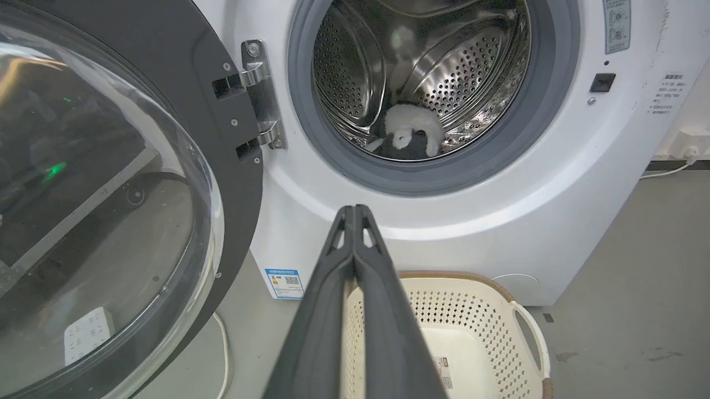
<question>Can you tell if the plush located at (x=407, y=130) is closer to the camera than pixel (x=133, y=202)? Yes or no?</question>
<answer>No</answer>
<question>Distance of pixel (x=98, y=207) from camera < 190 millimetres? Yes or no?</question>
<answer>No</answer>
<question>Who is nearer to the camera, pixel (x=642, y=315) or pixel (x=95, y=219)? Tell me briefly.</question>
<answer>Pixel (x=95, y=219), I think.</answer>
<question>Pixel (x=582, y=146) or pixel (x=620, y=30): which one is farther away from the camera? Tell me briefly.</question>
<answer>It would be pixel (x=582, y=146).</answer>
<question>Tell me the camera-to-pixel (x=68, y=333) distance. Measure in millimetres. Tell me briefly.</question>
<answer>Looks like 247 millimetres.</answer>
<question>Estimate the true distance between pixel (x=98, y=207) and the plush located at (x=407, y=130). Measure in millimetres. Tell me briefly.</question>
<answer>~505 millimetres</answer>
